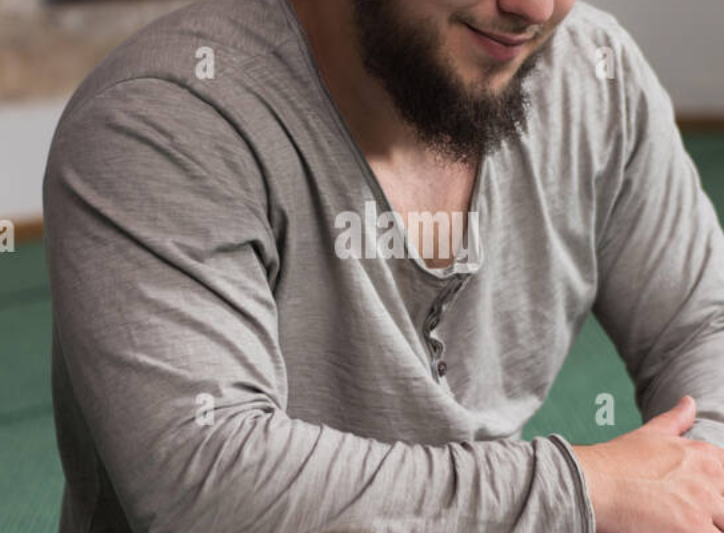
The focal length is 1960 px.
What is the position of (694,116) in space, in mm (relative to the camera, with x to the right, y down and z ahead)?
(1335, -603, 7858)

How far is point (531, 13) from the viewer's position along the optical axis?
170cm

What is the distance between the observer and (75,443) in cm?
177

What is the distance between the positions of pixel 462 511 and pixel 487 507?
21mm

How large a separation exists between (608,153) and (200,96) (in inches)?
18.0

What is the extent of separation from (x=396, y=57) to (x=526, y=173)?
0.21 m

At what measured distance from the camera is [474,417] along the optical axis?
1.80 metres

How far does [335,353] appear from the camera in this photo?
1743 millimetres

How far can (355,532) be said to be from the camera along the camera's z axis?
5.09 feet

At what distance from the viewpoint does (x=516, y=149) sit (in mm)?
1856

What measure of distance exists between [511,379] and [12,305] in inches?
136

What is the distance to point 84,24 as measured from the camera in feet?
21.5

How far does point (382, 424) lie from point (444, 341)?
112mm

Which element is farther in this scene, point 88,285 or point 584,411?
point 584,411

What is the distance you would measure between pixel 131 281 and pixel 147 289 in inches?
0.6

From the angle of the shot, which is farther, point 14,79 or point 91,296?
point 14,79

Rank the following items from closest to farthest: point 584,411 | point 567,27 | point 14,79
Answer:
1. point 567,27
2. point 584,411
3. point 14,79

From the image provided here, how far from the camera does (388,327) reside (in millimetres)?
1728

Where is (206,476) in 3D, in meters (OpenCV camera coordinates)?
(-0.12, 0.16, 1.53)

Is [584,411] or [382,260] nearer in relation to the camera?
[382,260]

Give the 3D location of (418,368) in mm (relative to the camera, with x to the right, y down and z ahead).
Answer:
(50, 91, 1740)

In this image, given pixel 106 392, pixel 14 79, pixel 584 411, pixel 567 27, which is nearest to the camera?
pixel 106 392

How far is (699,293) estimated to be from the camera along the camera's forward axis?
1.98 metres
